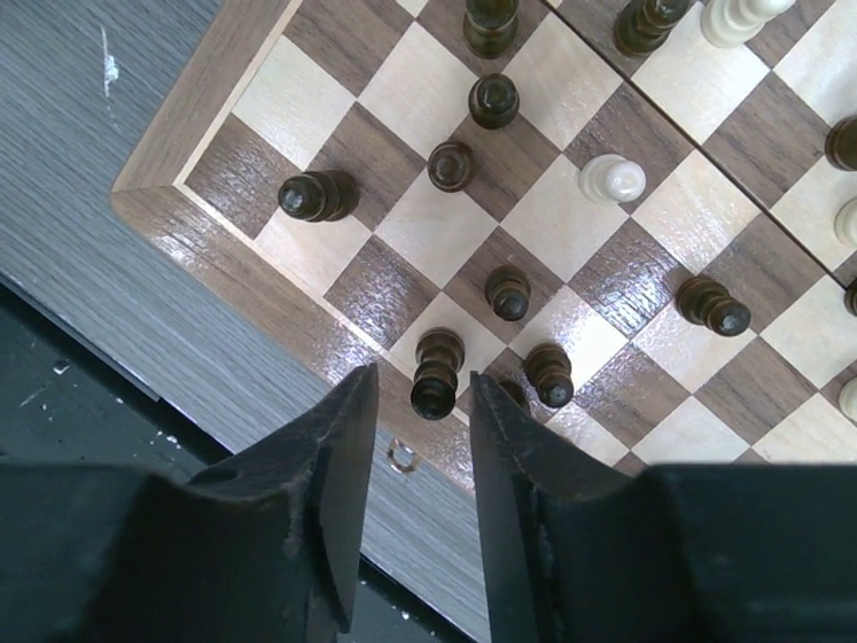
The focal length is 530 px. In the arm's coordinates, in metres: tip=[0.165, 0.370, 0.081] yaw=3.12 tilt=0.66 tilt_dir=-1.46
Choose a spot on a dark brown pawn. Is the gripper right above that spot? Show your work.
Dark brown pawn: at (438, 348)
Where the gripper would land: (420, 384)
Error right in the image ≈ 0.003 m
Error up in the image ≈ 0.003 m
Image right, in the arm's axes = (cos(yaw), sin(yaw)) = (cos(3.12), sin(3.12)) = (-1.000, 0.022)
Image up, in the arm's axes = (-sin(yaw), cos(yaw)) = (-0.022, -1.000)
Move = error right · image right + error up · image up = 0.003 · (-1.000, 0.022) + 0.003 · (-0.022, -1.000) = (-0.003, -0.003) m
New position = tip + move = (0.165, 0.370) + (-0.003, -0.003) = (0.162, 0.367) m
Length of the move = √((-0.003)² + (-0.003)²) = 0.004 m
Lined up (within 0.02 m)? 0.004 < 0.02, so yes
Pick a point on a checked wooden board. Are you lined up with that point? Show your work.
Checked wooden board: at (292, 87)
Where the gripper would land: (420, 384)
Error right in the image ≈ -0.046 m
Error up in the image ≈ 0.086 m
Image right, in the arm's axes = (cos(yaw), sin(yaw)) = (cos(3.12), sin(3.12)) = (-1.000, 0.022)
Image up, in the arm's axes = (-sin(yaw), cos(yaw)) = (-0.022, -1.000)
Move = error right · image right + error up · image up = -0.046 · (-1.000, 0.022) + 0.086 · (-0.022, -1.000) = (0.044, -0.087) m
New position = tip + move = (0.165, 0.370) + (0.044, -0.087) = (0.209, 0.283) m
Length of the move = √(0.044² + (-0.087)²) = 0.097 m
Lined up (within 0.02 m)? 0.097 ≥ 0.02, so no
